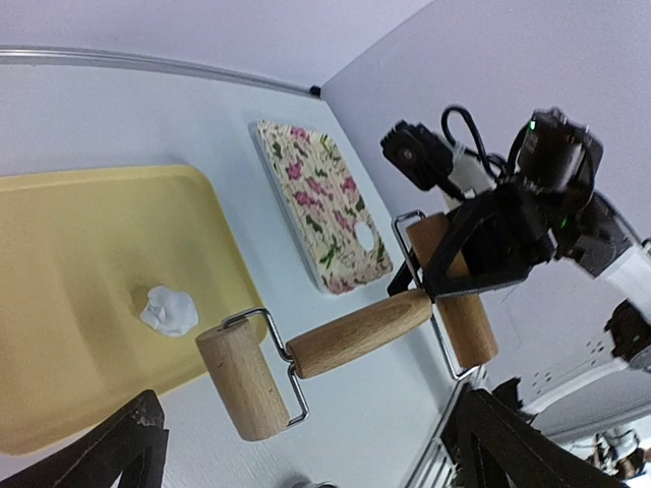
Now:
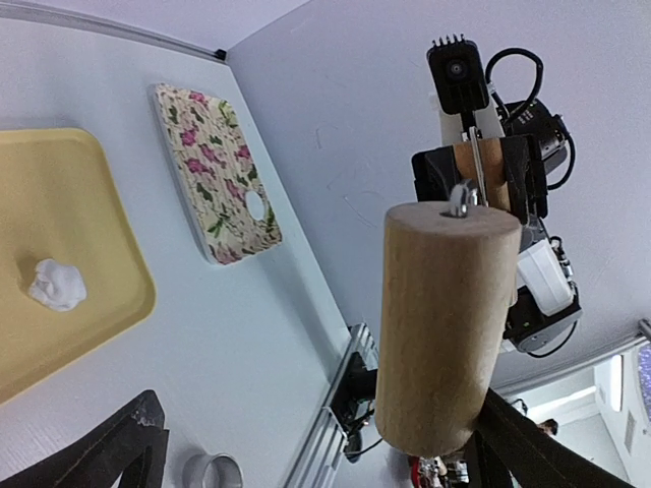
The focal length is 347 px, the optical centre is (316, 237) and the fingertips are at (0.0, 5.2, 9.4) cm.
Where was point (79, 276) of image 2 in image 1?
[192, 302]
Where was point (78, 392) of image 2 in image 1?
[184, 416]
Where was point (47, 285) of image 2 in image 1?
[159, 310]
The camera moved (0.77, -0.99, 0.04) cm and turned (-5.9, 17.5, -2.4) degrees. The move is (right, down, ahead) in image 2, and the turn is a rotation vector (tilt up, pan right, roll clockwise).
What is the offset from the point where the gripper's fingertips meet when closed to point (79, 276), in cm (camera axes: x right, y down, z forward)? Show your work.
In image 1: (192, 302)
Lens distortion: too large to triangulate
Estimated depth ≈ 24.2 cm
Right of the camera ≈ -19.8 cm
Down from the camera ≈ 3.2 cm
Offset = (right, down, depth) − fingertips = (-19.8, 3.2, 24.2) − (0.0, 5.2, 9.4) = (-19.8, -2.0, 14.8) cm
Would the fingertips close on that exact spot? no
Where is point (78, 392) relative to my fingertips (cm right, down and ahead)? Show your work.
In image 1: (184, 416)
Lens distortion: too large to triangulate
Estimated depth ≈ 23.1 cm
Right of the camera ≈ -20.7 cm
Down from the camera ≈ 13.5 cm
Offset = (right, down, depth) − fingertips = (-20.7, 13.5, 23.1) − (0.0, 5.2, 9.4) = (-20.7, 8.3, 13.7) cm
Would the fingertips close on that exact spot? no
